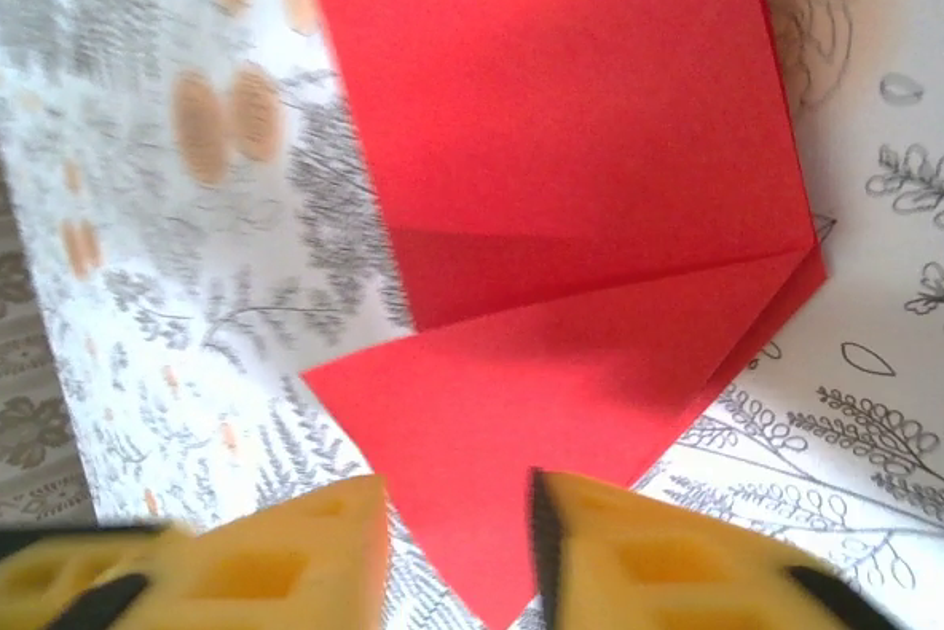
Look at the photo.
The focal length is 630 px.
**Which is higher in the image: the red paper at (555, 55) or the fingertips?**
the red paper at (555, 55)

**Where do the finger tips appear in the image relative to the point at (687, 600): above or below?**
above

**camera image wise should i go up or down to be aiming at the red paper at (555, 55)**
up

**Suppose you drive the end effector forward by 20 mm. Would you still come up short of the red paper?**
yes

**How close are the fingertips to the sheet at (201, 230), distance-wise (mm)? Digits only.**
182

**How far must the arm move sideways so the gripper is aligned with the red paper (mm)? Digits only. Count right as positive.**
+17

